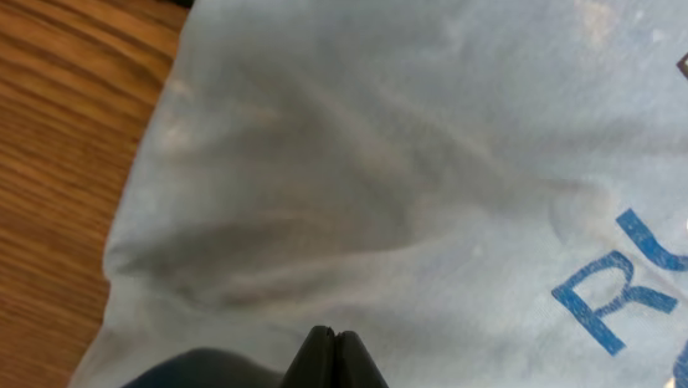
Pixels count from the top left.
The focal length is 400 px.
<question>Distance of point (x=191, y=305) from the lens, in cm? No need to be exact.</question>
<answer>Approx. 13 cm.</answer>
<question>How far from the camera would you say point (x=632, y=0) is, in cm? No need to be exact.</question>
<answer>Approx. 12 cm.</answer>
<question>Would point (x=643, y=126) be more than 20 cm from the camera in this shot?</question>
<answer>No.</answer>
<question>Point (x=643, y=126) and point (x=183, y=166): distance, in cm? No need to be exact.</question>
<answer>Approx. 14 cm.</answer>
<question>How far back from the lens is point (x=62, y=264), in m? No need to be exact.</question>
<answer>Approx. 0.13 m.</answer>
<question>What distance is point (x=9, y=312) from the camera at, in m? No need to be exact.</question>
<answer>Approx. 0.13 m.</answer>
